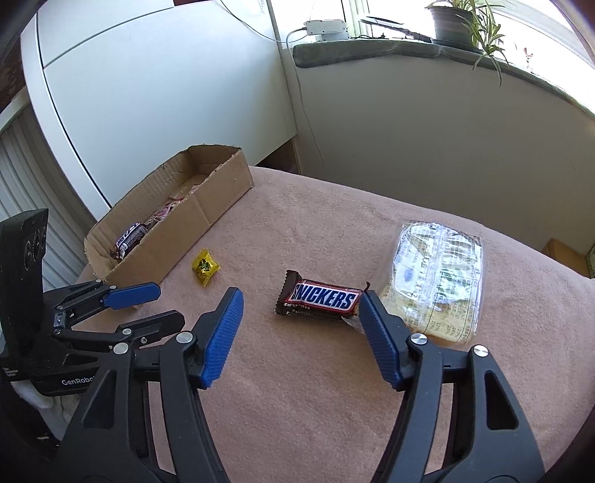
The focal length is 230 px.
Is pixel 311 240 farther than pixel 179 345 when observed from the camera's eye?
Yes

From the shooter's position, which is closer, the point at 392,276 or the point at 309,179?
the point at 392,276

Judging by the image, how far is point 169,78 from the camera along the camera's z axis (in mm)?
348

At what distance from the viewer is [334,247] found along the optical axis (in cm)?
23.4

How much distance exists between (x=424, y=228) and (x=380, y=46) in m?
0.514

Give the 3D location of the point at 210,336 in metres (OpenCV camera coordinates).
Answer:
(-0.033, 0.038, 0.076)

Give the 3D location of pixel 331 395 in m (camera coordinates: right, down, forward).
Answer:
(0.025, 0.120, 0.139)

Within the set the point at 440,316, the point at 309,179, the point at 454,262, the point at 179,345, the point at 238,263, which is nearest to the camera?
the point at 179,345

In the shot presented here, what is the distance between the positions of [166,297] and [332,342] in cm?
18.8

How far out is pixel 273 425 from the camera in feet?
0.413

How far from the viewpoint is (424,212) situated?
0.241m

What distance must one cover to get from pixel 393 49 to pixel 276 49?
35.7 centimetres

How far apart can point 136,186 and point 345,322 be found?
0.382 metres

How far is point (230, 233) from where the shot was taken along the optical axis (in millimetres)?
276

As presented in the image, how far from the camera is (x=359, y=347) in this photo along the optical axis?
0.161m

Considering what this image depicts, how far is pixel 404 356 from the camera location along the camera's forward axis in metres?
0.066

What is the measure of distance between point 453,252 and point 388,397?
12.2 centimetres

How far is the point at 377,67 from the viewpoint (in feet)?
1.456

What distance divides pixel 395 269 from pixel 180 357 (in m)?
0.150

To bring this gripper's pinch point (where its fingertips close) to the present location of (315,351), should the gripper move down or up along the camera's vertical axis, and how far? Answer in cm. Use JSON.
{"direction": "down", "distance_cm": 5.7}

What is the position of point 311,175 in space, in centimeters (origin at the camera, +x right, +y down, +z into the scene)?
(5.0, -22.7, 86.1)

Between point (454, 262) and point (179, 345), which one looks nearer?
point (179, 345)

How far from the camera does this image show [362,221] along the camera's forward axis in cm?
25.0

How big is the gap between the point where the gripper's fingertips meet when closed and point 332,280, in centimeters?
8.5

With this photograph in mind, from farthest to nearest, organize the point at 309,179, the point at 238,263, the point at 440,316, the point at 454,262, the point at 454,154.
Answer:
the point at 454,154, the point at 309,179, the point at 238,263, the point at 454,262, the point at 440,316

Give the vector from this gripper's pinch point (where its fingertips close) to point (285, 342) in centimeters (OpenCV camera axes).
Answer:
(-1.2, 5.3, 4.6)

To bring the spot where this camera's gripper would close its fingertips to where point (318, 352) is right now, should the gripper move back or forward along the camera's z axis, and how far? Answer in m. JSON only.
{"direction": "forward", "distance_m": 0.036}
